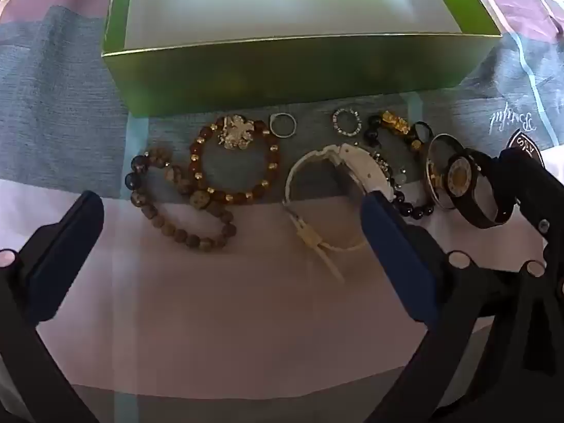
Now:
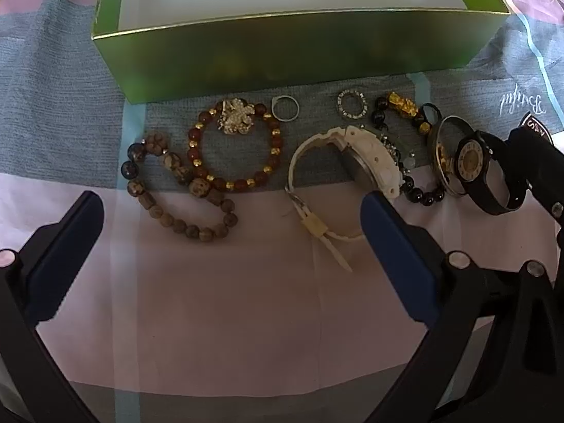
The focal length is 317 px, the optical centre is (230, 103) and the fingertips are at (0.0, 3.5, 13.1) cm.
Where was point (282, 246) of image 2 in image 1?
[278, 256]
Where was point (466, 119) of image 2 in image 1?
[457, 137]
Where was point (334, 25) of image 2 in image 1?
[331, 52]
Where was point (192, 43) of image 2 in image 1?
[197, 62]
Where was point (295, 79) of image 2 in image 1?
[293, 97]
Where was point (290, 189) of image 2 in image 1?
[286, 202]
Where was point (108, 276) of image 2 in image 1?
[110, 283]
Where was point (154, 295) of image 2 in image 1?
[155, 301]
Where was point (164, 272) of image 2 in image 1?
[165, 280]
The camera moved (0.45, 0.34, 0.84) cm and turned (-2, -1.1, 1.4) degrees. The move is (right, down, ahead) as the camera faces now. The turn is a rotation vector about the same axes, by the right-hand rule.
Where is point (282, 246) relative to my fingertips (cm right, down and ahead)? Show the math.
Match in image 1: (278, 256)
Lens distortion: too large to triangulate
Depth ≈ 16.2 cm
Right of the camera ≈ 2.9 cm
Down from the camera ≈ 7.9 cm
From the fingertips = (right, down, depth) - fingertips = (2.9, 7.9, 16.2) - (0.0, 3.5, 13.1) = (2.9, 4.4, 3.1) cm
Between the fingers? no
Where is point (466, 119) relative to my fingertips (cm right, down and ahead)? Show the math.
Match in image 1: (457, 137)
Lens distortion: too large to triangulate
Depth ≈ 19.5 cm
Right of the camera ≈ 18.3 cm
Down from the camera ≈ 1.2 cm
From the fingertips = (right, down, depth) - fingertips = (18.3, 1.2, 19.5) - (0.0, 3.5, 13.1) = (18.3, -2.3, 6.4) cm
Between the fingers? no
